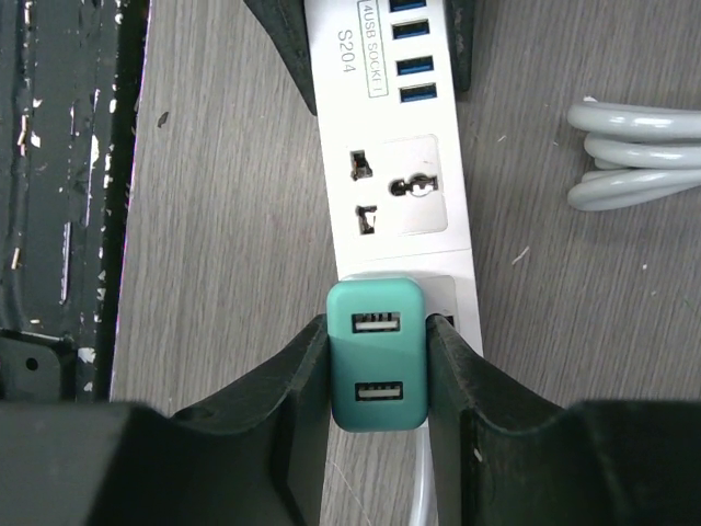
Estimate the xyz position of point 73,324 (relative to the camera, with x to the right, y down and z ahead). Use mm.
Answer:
(-132, 30, 236)

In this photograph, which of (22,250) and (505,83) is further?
(22,250)

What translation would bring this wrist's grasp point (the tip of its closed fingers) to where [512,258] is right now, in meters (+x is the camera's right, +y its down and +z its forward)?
(0.059, -0.022, 0.046)

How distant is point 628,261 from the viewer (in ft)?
0.613

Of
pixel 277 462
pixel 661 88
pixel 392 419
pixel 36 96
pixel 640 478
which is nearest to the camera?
pixel 640 478

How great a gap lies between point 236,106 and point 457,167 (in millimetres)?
103

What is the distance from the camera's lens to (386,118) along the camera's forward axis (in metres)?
0.166

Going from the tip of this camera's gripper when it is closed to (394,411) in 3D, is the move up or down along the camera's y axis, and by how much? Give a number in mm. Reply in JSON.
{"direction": "down", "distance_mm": 19}

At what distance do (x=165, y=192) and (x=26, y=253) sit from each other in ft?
0.253

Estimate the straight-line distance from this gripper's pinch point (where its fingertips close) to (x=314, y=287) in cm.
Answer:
6.9

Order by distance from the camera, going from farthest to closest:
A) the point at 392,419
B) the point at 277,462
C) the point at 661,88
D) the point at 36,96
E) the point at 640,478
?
the point at 36,96 > the point at 661,88 > the point at 392,419 > the point at 277,462 > the point at 640,478

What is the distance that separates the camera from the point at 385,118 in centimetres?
16.6

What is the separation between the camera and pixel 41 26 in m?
0.219

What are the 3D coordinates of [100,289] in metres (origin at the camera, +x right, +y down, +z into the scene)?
(-0.117, 0.013, 0.232)

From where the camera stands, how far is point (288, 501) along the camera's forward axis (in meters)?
0.085

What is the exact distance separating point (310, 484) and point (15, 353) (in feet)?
0.631

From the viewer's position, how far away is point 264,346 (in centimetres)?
22.0

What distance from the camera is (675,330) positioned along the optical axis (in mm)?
186

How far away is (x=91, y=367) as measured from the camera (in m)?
0.236

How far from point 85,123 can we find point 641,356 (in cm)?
26.5

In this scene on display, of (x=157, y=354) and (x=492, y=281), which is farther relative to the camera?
(x=157, y=354)

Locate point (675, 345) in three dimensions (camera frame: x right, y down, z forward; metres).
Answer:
(0.137, 0.035, 0.187)

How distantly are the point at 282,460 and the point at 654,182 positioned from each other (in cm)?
13.9

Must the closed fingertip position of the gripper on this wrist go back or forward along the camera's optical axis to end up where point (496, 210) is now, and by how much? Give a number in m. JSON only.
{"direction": "forward", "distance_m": 0.045}

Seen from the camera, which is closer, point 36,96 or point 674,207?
point 674,207

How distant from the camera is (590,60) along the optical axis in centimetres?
18.0

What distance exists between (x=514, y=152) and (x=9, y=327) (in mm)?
247
